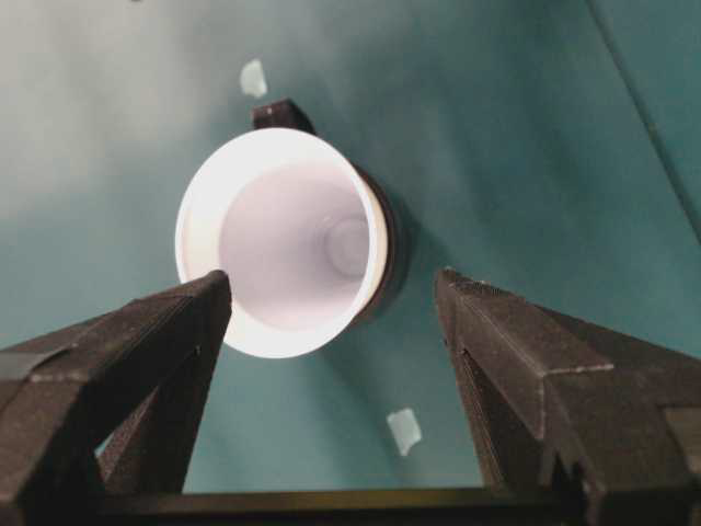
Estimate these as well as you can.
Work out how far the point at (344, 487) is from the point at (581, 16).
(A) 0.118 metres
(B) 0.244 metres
(B) 0.244 metres
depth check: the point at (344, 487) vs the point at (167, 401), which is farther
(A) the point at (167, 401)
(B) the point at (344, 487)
(B) the point at (344, 487)
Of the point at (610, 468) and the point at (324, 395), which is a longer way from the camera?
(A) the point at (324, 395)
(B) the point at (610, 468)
(A) the point at (324, 395)
